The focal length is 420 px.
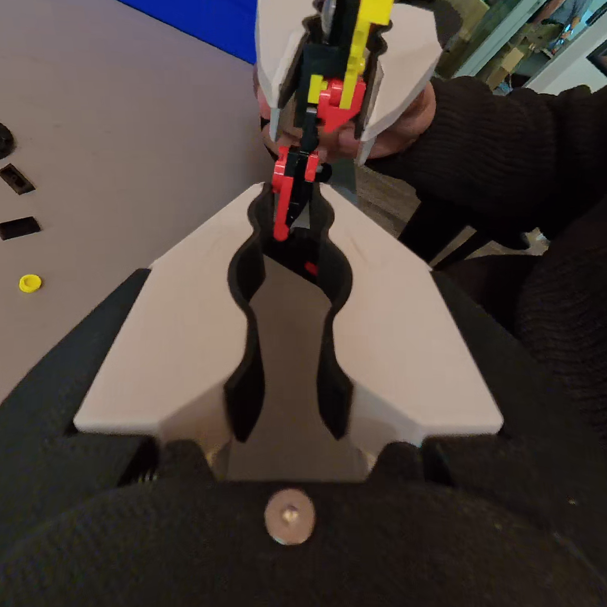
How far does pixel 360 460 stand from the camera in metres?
0.240

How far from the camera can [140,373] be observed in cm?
7.4

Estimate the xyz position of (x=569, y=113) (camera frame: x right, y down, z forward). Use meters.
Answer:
(0.210, -0.152, 0.315)

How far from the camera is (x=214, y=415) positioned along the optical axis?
0.233 feet

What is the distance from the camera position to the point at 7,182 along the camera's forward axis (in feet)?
0.650

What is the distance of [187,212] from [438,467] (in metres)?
0.227

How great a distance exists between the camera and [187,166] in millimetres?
276

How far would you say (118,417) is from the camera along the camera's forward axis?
6.9 centimetres

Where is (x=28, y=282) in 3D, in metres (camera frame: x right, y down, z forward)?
(-0.120, -0.011, 0.184)

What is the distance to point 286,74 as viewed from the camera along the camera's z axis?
11.5cm

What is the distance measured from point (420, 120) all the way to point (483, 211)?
0.434ft

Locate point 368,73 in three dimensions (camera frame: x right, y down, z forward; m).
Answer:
(0.021, -0.075, 0.126)

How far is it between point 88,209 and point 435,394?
0.210 metres

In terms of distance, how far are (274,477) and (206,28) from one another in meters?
0.380

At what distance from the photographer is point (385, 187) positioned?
118.5 centimetres

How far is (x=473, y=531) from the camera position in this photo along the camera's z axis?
0.181ft

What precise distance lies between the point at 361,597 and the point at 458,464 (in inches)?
0.90
